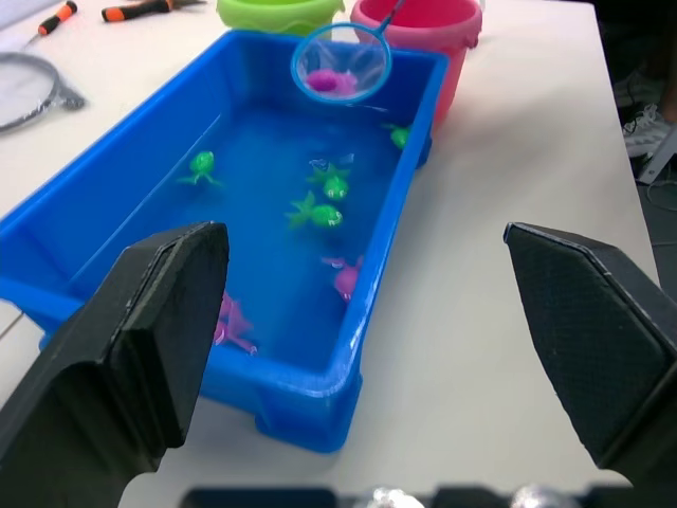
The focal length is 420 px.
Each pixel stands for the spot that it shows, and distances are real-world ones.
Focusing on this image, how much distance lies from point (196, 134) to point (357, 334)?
0.744 feet

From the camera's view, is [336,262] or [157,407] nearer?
[157,407]

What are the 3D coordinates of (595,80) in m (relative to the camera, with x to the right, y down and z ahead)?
(0.280, -0.187, 0.434)

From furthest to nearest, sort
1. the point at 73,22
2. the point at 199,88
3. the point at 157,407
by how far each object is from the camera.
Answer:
the point at 73,22
the point at 199,88
the point at 157,407

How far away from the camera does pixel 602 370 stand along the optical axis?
66 mm

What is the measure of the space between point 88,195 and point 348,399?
0.19 metres

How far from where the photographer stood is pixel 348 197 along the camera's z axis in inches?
11.55

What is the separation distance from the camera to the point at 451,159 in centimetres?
34.6

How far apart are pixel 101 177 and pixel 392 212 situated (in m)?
0.17

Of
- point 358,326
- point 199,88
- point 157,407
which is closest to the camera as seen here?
point 157,407

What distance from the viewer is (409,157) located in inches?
8.98

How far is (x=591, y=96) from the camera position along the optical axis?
0.41 metres

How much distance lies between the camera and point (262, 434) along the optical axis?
203 mm

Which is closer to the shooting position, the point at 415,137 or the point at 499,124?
the point at 415,137

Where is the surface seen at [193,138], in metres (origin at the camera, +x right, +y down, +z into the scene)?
(-0.108, -0.088, 0.311)

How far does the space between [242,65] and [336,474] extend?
0.31 m

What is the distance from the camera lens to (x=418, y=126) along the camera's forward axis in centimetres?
24.1

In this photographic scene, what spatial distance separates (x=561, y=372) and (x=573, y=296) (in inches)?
0.61

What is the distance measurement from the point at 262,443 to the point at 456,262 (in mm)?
159

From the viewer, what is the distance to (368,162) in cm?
31.8

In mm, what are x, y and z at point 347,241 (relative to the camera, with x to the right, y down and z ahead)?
(7, -8, 267)

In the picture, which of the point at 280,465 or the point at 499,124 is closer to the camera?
the point at 280,465

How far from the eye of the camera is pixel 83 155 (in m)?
0.24
